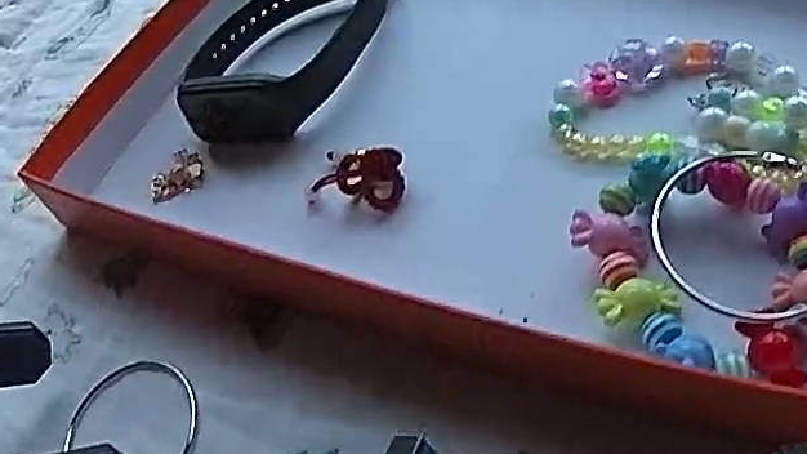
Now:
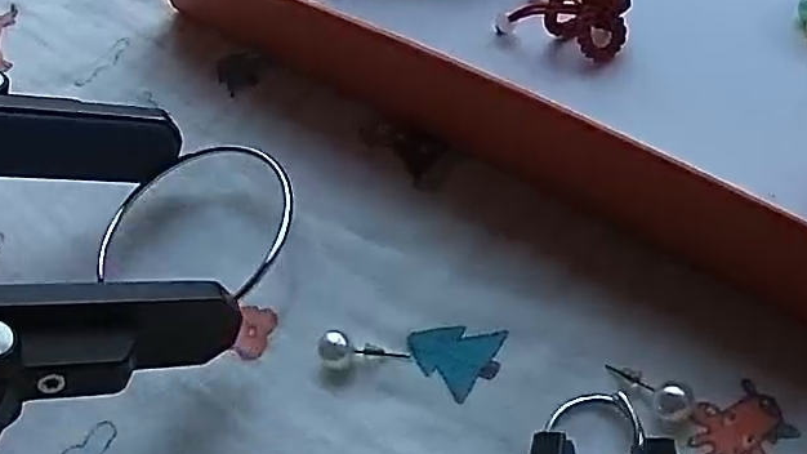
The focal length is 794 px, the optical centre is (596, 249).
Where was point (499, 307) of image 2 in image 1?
[331, 431]
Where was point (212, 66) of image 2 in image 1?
[99, 272]
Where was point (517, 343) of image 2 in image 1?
out of view
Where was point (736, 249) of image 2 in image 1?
[489, 351]
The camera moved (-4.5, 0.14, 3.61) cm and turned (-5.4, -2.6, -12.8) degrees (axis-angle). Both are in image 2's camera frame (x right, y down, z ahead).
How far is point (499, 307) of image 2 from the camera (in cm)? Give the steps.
Same point in image 1: (331, 431)
Lens distortion: too large to triangulate
Depth by eye ≈ 15.7 cm
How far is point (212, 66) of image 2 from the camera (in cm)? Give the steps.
Same point in image 1: (99, 272)
Lens distortion: too large to triangulate
Depth by eye ≈ 20.2 cm
